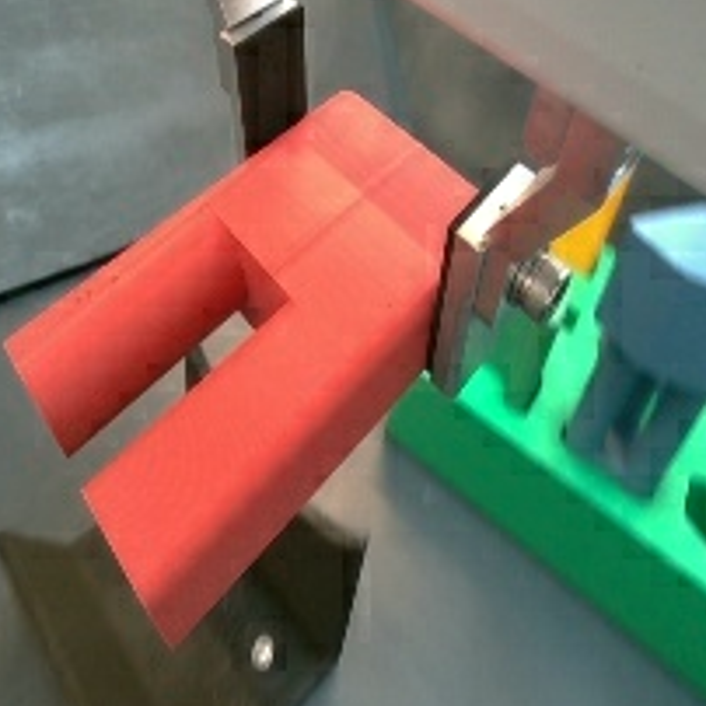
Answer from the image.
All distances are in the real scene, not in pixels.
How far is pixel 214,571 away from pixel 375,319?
about 2.0 inches
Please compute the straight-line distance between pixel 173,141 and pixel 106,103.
about 2.2 inches
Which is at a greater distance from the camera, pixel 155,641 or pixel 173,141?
pixel 173,141
